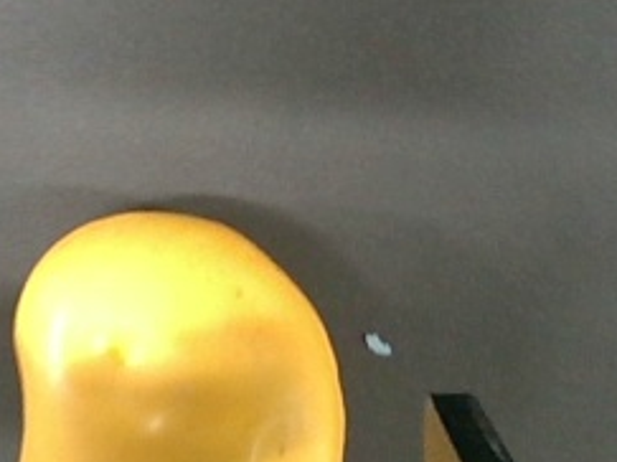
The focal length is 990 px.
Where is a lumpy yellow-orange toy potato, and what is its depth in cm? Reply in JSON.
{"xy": [181, 394], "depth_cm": 16.7}
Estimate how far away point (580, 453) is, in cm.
21.6
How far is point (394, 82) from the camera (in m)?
0.196
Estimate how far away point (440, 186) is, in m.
0.202
